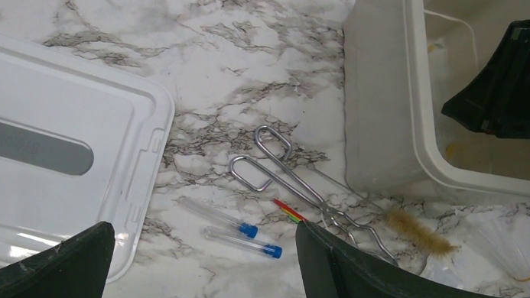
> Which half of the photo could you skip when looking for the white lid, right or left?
right
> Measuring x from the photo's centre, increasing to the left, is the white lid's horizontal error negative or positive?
positive
